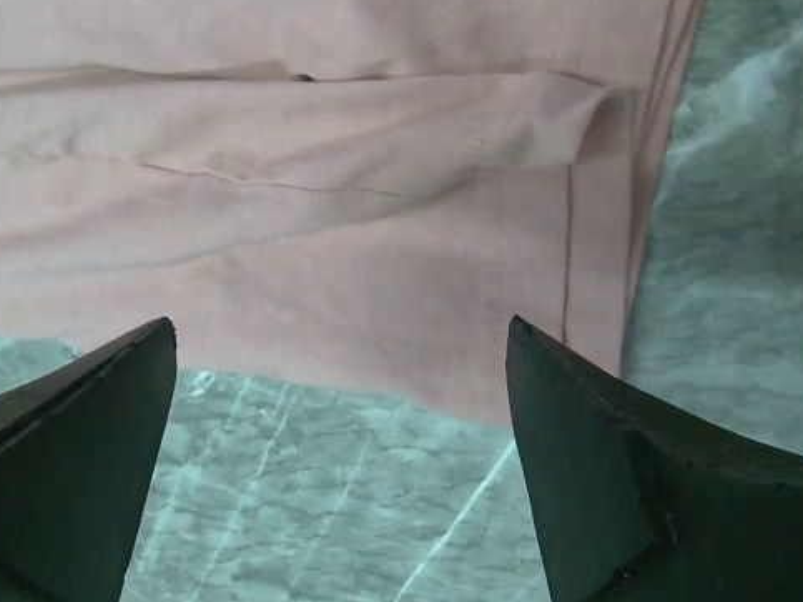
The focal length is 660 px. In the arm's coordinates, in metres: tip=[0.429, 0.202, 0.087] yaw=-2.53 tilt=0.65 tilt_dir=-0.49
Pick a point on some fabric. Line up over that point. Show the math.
Fabric: at (75, 145)
Spot straight below the gripper: (417, 250)
Gap right in the picture ≈ -0.130 m
Gap up in the picture ≈ 0.029 m
Picture right, in the arm's axes = (cos(yaw), sin(yaw)) = (cos(-2.53), sin(-2.53)) = (-0.819, -0.574)
Picture up, in the arm's axes = (-sin(yaw), cos(yaw)) = (0.574, -0.819)
Move = gap right × picture right + gap up × picture up = -0.130 × (-0.819, -0.574) + 0.029 × (0.574, -0.819) = (0.123, 0.051) m
Target = tip + move = (0.429, 0.202) + (0.123, 0.051) = (0.552, 0.253) m
Length of the move = √(0.123² + 0.051²) = 0.133 m
Lined up already (within 0.02 m)? 0.133 ≥ 0.02, so no
